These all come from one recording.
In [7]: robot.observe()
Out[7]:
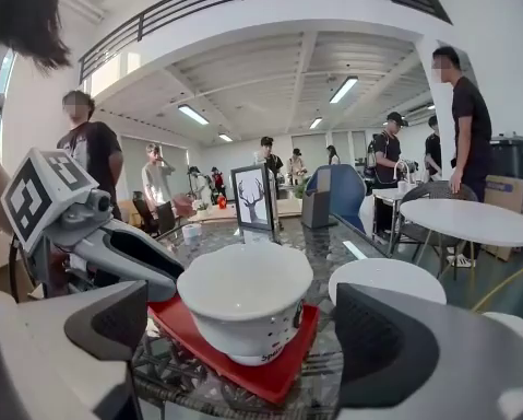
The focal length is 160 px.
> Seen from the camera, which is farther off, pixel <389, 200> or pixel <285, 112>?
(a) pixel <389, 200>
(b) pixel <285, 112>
(b) pixel <285, 112>
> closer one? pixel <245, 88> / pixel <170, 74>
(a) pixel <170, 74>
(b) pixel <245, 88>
(a) pixel <170, 74>
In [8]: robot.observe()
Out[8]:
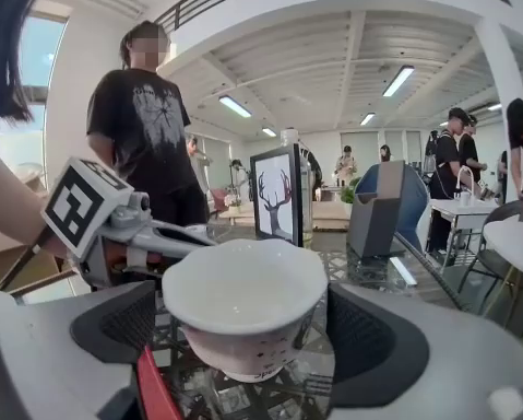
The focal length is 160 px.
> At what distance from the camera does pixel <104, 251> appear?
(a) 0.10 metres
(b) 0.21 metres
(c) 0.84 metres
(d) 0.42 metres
(a) 0.10 metres
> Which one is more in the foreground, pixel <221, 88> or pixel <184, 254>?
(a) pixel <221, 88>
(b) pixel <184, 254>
(b) pixel <184, 254>
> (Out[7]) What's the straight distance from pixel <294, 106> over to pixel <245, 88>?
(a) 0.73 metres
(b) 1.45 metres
(b) 1.45 metres
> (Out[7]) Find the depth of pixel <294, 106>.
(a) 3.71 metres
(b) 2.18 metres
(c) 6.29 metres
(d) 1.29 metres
(a) 3.71 metres
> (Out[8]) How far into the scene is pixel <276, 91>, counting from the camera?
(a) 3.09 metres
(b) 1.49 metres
(a) 3.09 metres
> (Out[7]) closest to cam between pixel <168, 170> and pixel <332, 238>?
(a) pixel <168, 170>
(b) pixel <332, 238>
(b) pixel <332, 238>
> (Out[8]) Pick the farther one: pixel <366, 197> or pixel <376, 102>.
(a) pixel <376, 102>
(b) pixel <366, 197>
(a) pixel <376, 102>
